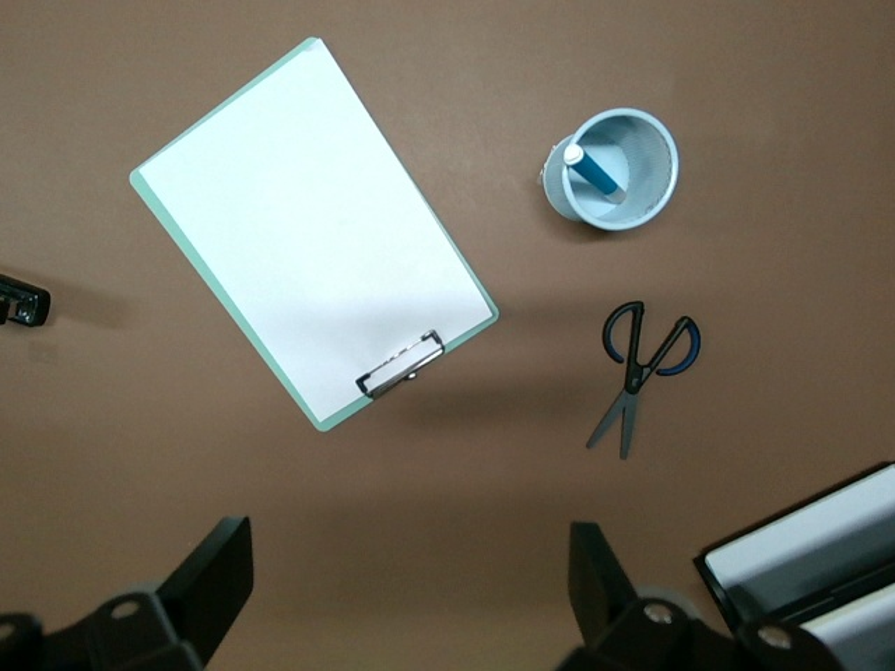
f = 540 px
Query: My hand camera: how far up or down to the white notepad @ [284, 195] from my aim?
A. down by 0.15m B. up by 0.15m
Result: B.
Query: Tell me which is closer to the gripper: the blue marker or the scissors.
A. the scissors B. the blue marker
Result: B.
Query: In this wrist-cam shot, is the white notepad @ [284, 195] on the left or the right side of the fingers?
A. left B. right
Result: A.
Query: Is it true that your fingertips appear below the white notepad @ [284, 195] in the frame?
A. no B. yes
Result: B.
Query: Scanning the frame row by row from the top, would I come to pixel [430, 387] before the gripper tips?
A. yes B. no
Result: A.
